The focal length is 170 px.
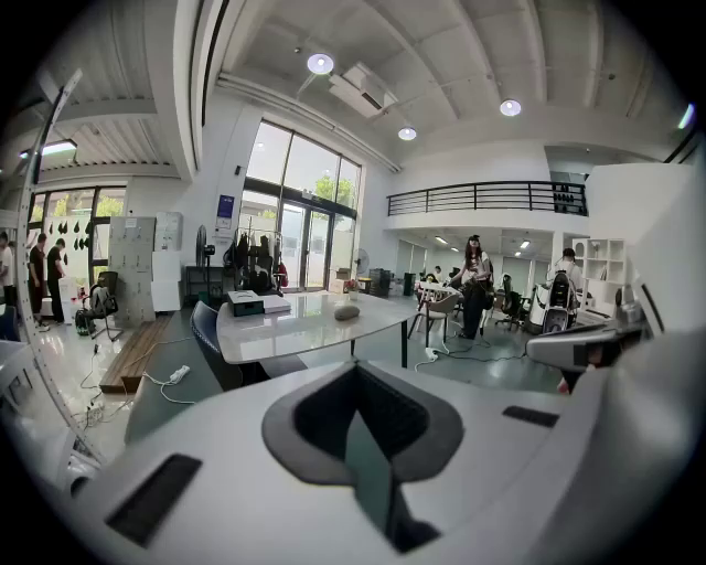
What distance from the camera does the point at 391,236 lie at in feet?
20.384

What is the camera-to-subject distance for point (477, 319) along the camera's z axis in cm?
226.3

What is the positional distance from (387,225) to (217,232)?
5.072 m

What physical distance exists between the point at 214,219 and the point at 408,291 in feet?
21.771

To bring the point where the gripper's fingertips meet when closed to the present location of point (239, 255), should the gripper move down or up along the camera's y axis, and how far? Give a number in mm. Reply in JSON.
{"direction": "up", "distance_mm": 560}

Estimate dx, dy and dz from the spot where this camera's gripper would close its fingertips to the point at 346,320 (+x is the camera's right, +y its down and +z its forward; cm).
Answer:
(-4.3, 14.2, 71.5)

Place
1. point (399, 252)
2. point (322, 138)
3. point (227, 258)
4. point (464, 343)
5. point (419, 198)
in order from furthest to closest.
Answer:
point (399, 252), point (419, 198), point (322, 138), point (227, 258), point (464, 343)

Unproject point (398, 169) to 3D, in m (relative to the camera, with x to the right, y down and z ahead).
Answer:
(1.632, -4.115, 5.245)

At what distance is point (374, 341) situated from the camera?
2119mm

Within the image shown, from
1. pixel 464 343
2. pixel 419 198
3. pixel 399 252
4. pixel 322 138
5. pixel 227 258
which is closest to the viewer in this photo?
pixel 464 343

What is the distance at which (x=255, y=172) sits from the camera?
2.973 m

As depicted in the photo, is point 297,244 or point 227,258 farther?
point 297,244

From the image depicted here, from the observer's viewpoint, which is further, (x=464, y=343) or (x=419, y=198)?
(x=419, y=198)

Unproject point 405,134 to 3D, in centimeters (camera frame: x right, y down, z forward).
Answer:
(142.9, -412.3, 358.0)

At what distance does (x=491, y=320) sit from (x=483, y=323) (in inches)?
50.67

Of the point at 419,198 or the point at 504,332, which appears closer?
the point at 504,332

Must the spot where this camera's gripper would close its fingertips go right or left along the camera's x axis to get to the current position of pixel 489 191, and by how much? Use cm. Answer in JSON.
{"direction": "right", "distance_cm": 358.7}

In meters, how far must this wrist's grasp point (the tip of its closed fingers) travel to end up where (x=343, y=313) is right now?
0.715

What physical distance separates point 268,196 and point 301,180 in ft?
3.363

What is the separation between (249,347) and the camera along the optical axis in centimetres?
46.7

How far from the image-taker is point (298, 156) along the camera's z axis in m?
3.578

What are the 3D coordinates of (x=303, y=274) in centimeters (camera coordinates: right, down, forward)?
(-134.7, -21.3, 434.8)

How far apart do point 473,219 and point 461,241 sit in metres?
2.369

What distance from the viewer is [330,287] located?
15.648ft

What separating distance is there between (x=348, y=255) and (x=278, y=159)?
3359 millimetres

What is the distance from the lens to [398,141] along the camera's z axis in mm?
4846

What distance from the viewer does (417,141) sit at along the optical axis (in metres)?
4.571
